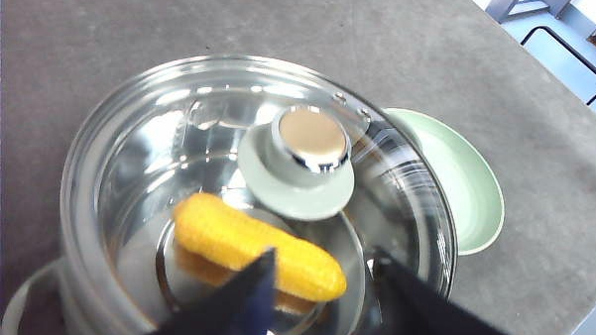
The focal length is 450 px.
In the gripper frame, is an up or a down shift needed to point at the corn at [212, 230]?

down

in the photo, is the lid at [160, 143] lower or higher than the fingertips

higher

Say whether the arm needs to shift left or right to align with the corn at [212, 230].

left

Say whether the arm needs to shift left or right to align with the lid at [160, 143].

left

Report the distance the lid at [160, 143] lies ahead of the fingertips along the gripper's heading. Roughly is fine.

18 centimetres

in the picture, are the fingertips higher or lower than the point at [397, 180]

lower

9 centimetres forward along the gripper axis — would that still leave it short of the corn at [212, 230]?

yes

